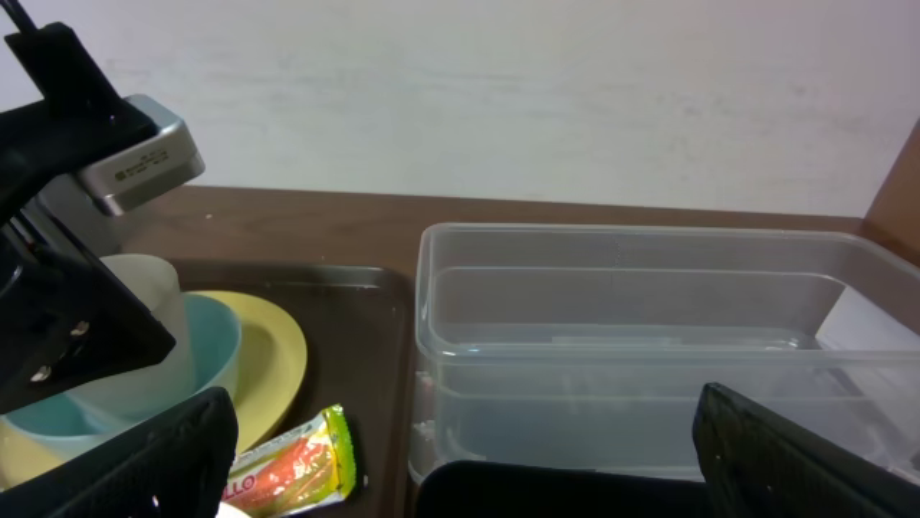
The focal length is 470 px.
If the image were wrongly displayed as its mirror image, which way would one look from the white cup seen at [130, 396] to find the snack wrapper seen at [292, 475], right or left?

Left

Someone behind the camera has a finger on the white cup seen at [130, 396]. Should I tell them to slide it right or left to reach the snack wrapper seen at [292, 475]?

Right

If your eyes travel up the frame, which of the snack wrapper seen at [292, 475] or the white cup seen at [130, 396] is the final one they meet?

The white cup

